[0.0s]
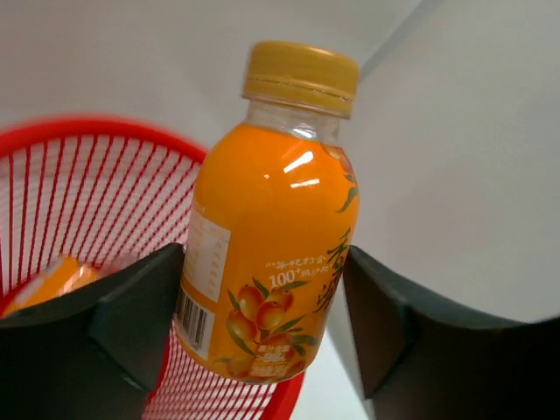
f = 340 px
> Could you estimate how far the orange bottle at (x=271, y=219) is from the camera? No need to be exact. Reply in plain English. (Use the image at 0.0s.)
112mm or so.
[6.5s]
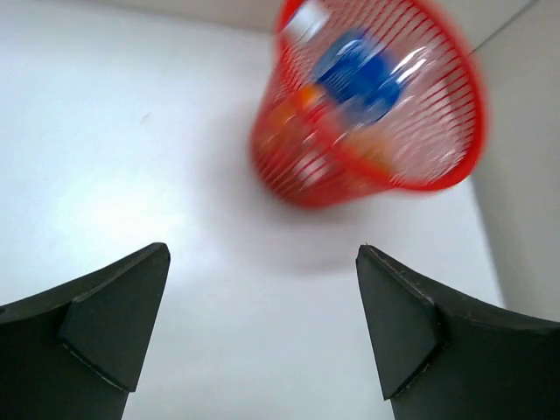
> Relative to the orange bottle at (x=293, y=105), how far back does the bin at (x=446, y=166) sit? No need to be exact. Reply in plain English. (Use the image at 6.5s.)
Roughly 58mm farther from the camera.
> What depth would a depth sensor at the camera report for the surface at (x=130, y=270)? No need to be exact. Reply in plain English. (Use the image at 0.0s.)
It's about 109mm away.
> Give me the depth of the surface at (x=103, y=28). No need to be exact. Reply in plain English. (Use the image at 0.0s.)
The camera is 327mm from the surface at (x=103, y=28).
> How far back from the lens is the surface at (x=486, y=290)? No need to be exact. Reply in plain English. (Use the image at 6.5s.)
Roughly 597mm from the viewpoint.
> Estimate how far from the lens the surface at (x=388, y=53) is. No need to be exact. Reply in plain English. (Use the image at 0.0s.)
About 578mm from the camera.
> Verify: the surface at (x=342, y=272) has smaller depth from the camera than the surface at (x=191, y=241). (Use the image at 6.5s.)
Nope
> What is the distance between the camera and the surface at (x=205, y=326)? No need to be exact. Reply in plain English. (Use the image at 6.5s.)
That's 417mm.
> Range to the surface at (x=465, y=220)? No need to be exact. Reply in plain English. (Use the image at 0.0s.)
Estimated at 507mm.
